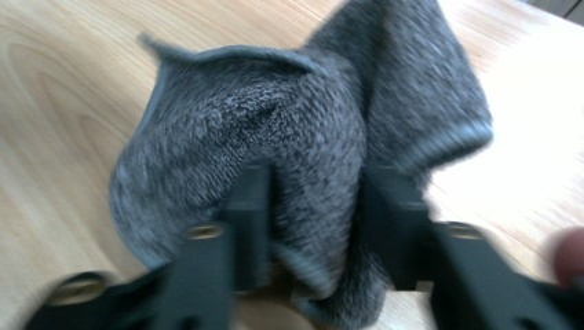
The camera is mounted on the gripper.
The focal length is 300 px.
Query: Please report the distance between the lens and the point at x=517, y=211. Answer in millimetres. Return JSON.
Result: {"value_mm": 168}
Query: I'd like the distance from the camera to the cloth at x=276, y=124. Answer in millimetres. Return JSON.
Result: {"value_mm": 93}
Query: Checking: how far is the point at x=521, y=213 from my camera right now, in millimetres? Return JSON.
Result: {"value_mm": 167}
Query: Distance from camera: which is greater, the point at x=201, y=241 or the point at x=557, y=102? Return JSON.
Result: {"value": "point at x=557, y=102"}
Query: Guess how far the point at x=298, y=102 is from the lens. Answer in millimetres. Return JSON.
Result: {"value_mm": 91}
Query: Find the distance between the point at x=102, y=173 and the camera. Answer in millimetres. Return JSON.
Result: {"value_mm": 149}
